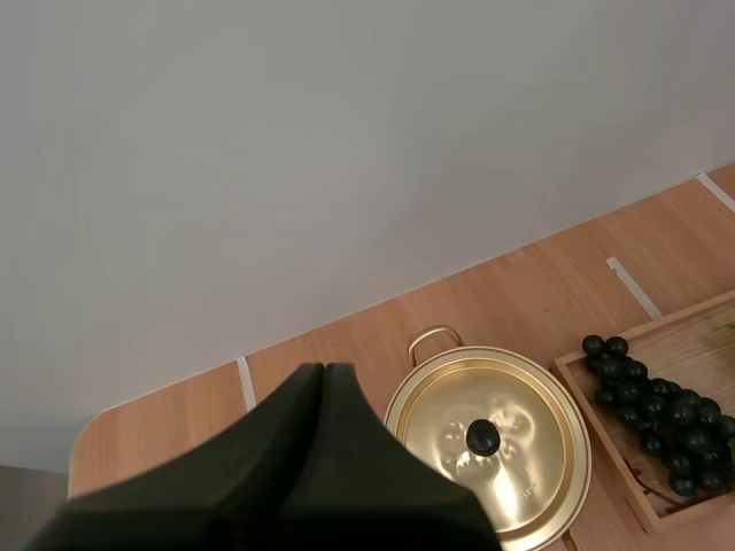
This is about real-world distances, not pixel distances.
How long would a straight line from the point at (414, 59) to the point at (263, 273) be?
=> ~23.9 cm
I want to know how far the point at (155, 16) is from the camera.
=> ~23.2 cm
distance from camera to the point at (414, 59)?
=> ~30.2 cm
Let me know the depth of the point at (548, 344).
=> ~48.6 cm
